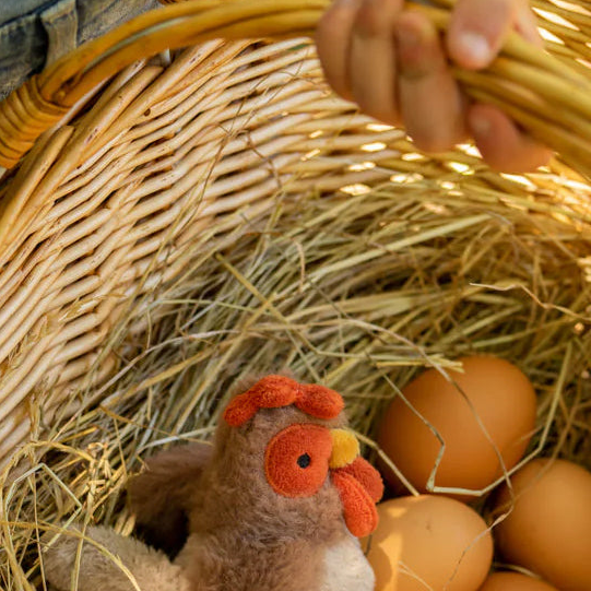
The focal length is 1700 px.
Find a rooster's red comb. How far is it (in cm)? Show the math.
Position in the image: (283, 398)
Endpoints: (225, 406), (341, 396)
Size in pixels = sqrt((341 - 225)^2 + (406 - 396)^2) = 116 px
Physical size ≈ 4.0 cm
Distance from the camera = focal length * physical size / size in pixels = 1700 * 4.0 / 116 = 58.6 cm
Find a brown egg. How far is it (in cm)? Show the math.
Position in the image: (460, 426)
Endpoints: (388, 471), (533, 388)
Size in pixels = sqrt((533 - 388)^2 + (471 - 388)^2) = 167 px
Physical size ≈ 6.3 cm
Distance from the camera = focal length * physical size / size in pixels = 1700 * 6.3 / 167 = 64.1 cm
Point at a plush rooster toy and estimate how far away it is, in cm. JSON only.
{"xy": [244, 565], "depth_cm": 57.1}
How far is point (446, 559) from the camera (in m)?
0.611
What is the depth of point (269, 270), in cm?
67.3
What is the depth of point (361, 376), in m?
0.680
